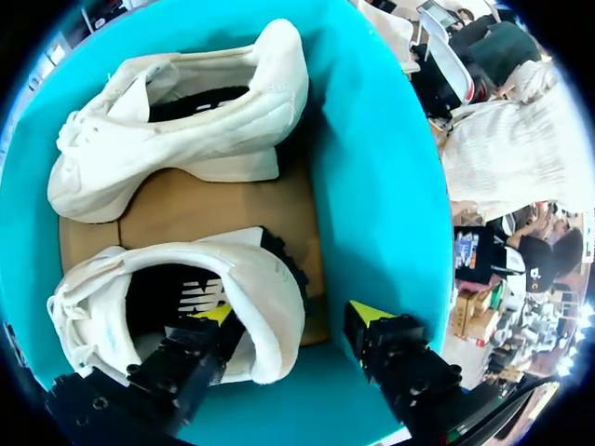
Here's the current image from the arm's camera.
At what distance from the camera does pixel <358, 225> appear in centimeters? A rough figure will do.
12 centimetres

Would you say pixel <424, 317> is behind pixel <199, 73>, depth-wise, from the camera's view? Write 1 for yes and 0 for no.
0

Please tell me the depth of pixel <316, 87> as seen from the camera. Answer in centimeters. A rough figure will do.
14 centimetres

Not the pixel distance, the real one: how far is pixel <169, 183> from pixel <358, 225> in centimeters? A rough figure will do.
17 centimetres

I need to know if pixel <390, 158> is closer than 17 centimetres to the camera. Write 1 for yes and 0 for no.
1

How far off is pixel <169, 183> from whoever took this picture in centimeters? A rough figure will do.
16 centimetres

Pixel <155, 191> — depth in centimeters? A rough figure will do.
15 centimetres

